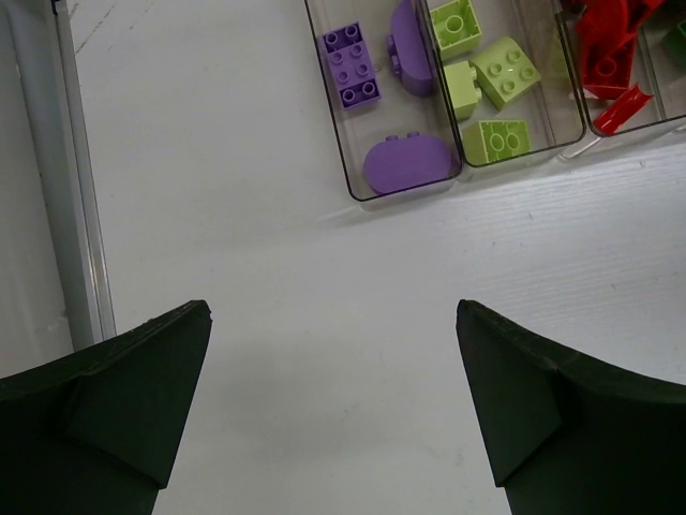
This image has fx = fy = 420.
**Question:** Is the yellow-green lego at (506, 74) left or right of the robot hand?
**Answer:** right

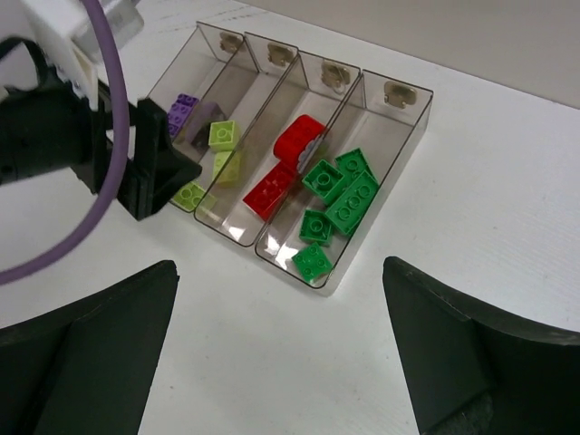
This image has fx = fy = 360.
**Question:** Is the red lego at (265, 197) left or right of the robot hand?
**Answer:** left

